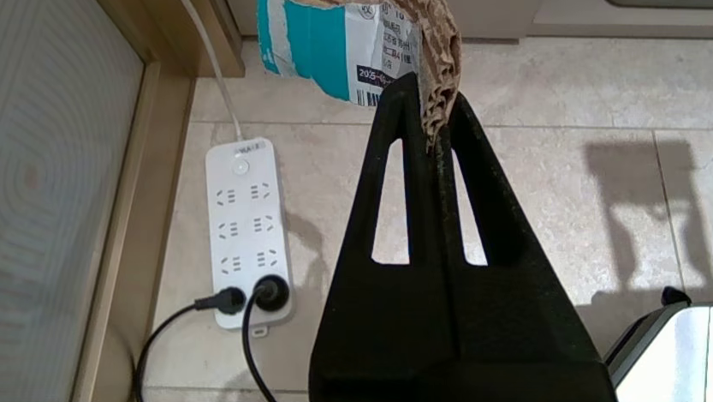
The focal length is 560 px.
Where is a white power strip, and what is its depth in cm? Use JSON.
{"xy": [249, 251], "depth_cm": 66.9}
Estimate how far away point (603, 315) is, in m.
0.663
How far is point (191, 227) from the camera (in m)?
0.717
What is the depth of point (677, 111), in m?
0.770
